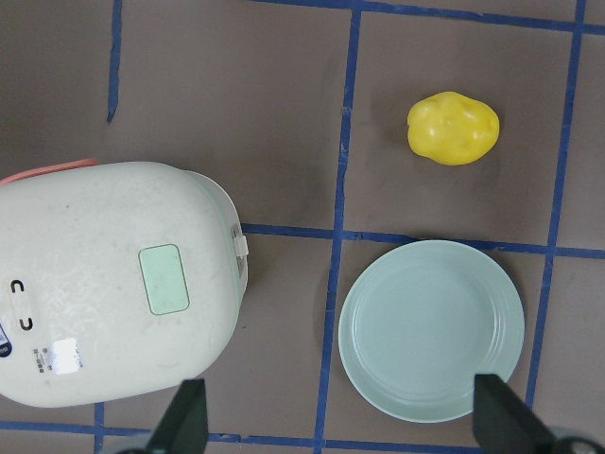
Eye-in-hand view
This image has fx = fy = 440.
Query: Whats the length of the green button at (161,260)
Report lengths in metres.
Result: I'd say 0.04 m.
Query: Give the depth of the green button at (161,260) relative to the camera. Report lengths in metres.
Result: It's 0.29 m away.
